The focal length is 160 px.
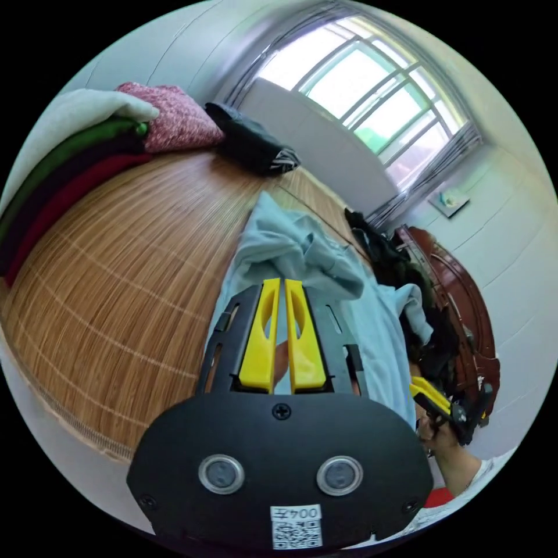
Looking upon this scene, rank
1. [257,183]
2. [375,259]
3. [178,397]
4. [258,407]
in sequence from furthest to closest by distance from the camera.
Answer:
[375,259] > [257,183] > [178,397] > [258,407]

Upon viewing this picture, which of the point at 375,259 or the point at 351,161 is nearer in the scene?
the point at 375,259

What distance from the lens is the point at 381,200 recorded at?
1843 millimetres

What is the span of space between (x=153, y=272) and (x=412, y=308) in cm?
83.5

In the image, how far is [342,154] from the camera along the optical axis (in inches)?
59.65

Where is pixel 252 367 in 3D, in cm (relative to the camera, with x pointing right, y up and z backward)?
(-1.3, -3.6, -6.5)

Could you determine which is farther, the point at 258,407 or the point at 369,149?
the point at 369,149

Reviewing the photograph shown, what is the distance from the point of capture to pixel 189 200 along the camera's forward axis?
0.279m

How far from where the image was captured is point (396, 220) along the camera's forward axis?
1938 mm

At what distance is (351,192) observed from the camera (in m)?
1.844

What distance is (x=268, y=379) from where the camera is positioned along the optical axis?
0.060 m

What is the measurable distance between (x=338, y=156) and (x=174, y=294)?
2.226 m

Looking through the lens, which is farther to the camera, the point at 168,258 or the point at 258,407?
the point at 168,258

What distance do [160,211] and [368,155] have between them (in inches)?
90.42

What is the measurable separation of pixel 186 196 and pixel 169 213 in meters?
0.074

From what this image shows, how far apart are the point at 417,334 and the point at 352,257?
443mm

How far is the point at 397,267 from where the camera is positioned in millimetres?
719

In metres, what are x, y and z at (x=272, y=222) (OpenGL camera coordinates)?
(-0.021, 0.133, -0.336)

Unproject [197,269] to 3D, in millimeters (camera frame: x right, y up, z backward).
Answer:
(-127, 22, -223)

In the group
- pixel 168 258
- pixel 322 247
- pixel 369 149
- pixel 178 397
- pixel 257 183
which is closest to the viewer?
pixel 178 397

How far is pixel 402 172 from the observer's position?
154.9 centimetres

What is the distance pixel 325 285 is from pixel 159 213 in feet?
1.128

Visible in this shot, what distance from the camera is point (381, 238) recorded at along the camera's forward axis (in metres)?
0.821
